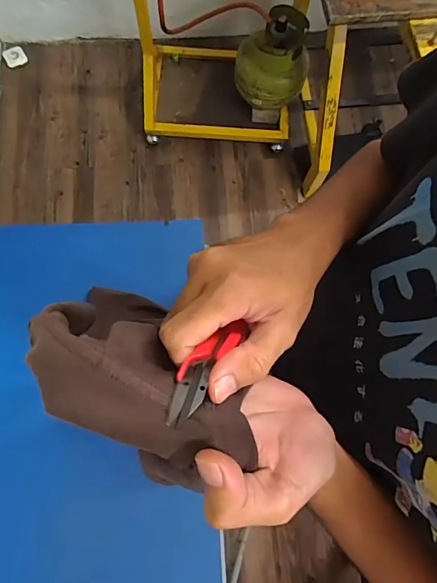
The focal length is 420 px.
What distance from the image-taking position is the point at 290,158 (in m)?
1.633

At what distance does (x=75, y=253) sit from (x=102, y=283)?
7.3 cm

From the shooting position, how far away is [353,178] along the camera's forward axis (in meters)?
0.386

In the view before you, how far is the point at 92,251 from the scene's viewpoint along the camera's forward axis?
0.742 m

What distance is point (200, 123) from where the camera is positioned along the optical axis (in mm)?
1603

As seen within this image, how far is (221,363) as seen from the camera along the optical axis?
22.2 centimetres

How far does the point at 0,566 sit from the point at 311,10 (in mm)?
1863

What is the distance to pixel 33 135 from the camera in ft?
5.199

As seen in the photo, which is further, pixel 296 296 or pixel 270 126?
pixel 270 126

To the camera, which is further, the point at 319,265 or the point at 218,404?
the point at 319,265

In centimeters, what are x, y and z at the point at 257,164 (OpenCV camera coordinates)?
(15.5, -51.2, 163.2)

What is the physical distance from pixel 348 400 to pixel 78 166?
1496 millimetres

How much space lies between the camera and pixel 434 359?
261 millimetres

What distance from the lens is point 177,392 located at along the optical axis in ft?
0.733

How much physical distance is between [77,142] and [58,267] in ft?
3.663

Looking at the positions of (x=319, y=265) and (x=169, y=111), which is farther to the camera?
(x=169, y=111)

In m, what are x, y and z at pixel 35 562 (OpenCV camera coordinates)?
(-0.313, 0.459, 0.746)

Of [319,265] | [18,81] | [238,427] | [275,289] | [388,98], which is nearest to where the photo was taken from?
[238,427]

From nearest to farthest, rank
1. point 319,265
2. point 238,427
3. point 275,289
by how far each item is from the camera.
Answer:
point 238,427 < point 275,289 < point 319,265

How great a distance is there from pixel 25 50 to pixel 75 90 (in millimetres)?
271

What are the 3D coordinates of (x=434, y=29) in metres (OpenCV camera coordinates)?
(0.435, -0.529, 0.806)

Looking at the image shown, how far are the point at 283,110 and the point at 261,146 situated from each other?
16.1 cm

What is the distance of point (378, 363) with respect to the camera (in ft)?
1.023
